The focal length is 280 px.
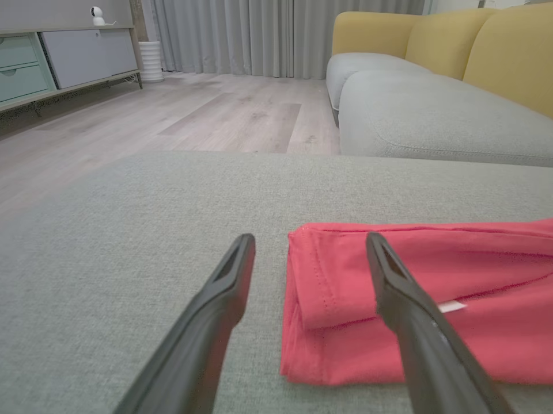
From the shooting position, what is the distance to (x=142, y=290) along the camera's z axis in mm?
190

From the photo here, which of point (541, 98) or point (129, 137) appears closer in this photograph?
point (541, 98)

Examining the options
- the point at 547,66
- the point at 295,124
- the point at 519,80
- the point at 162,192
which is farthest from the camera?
the point at 295,124

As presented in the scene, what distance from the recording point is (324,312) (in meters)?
0.132

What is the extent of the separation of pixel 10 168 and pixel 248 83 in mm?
2225

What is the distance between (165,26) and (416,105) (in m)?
3.502

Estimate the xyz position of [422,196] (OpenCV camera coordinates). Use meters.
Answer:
(0.147, -0.010, 0.269)

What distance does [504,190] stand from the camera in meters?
0.278

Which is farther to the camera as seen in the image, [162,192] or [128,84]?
[128,84]

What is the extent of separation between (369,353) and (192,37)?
3881 mm

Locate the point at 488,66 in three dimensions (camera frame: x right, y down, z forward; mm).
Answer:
(917, -614, 1127)

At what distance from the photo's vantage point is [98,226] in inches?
10.12

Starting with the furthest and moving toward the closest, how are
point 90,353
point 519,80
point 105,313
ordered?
point 519,80, point 105,313, point 90,353

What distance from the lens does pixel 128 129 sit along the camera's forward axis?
1.677 m

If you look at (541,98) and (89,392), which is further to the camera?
(541,98)

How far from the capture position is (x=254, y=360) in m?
0.145

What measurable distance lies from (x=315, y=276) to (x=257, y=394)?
0.206ft

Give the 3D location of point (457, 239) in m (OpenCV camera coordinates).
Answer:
(0.109, 0.020, 0.158)

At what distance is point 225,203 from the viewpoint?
10.89 inches

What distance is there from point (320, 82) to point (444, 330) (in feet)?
10.985

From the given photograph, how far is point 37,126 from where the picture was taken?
1.742 metres

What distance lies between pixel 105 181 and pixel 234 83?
291.0 centimetres

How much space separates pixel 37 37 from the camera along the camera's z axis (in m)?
1.667
